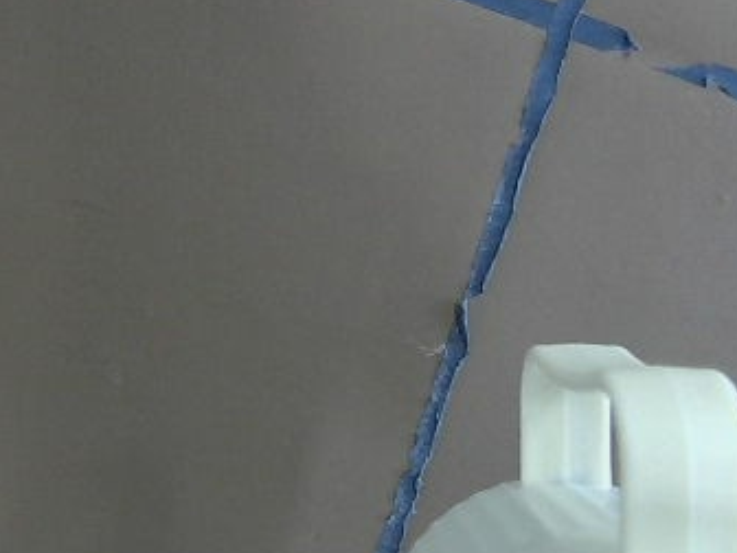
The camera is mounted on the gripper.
Prompt: The point at x=314, y=532 and the point at x=80, y=36: distance, in metres? No need to be exact. Return JSON.
Response: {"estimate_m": 0.19}

Prompt: How far do you reckon the point at x=77, y=385 is from the point at x=466, y=354, in metres? No need to be exact. Return JSON.
Response: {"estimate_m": 0.14}

Prompt: does the point at x=332, y=404 sit further than 0.2 metres away from the lens
Return JSON.
Response: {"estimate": true}

Prompt: Depth of the point at x=466, y=354 from the viewer, in metres? No need to be exact. Return JSON.
Response: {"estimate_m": 0.37}

